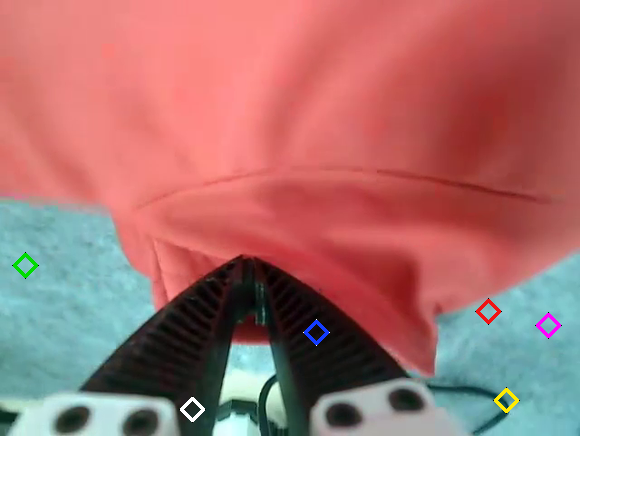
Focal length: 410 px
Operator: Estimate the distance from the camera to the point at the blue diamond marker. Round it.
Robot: 10 cm.
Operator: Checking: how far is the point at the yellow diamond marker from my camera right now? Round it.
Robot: 22 cm.
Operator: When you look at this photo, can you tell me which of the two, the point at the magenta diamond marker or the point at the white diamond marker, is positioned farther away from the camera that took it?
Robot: The point at the magenta diamond marker.
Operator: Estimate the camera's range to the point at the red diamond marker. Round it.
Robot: 16 cm.
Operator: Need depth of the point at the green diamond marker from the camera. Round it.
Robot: 15 cm.
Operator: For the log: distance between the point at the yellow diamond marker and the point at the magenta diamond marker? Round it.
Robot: 7 cm.
